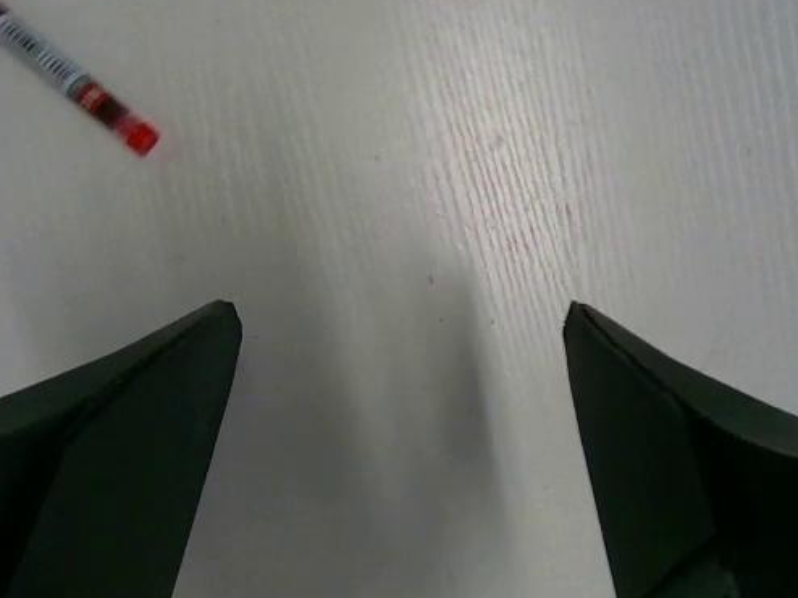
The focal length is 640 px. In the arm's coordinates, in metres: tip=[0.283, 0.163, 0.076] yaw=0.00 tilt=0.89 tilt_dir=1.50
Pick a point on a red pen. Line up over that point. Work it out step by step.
Red pen: pixel (8, 29)
Going straight down, the gripper lands at: (392, 297)
Offset right in the image: about -0.122 m
Offset up in the image: about 0.084 m
Image right, in the arm's axes = (cos(yaw), sin(yaw)) = (cos(0.00), sin(0.00)) = (1.000, 0.000)
Image up, in the arm's axes = (-sin(yaw), cos(yaw)) = (0.000, 1.000)
Move = offset right * image right + offset up * image up = -0.122 * (1.000, 0.000) + 0.084 * (0.000, 1.000) = (-0.122, 0.084) m
Goal = tip + move = (0.283, 0.163) + (-0.122, 0.084) = (0.161, 0.247) m
Length of the move = sqrt((-0.122)^2 + 0.084^2) = 0.148 m
Lined up before the move (within 0.02 m)? 0.148 >= 0.02, so no
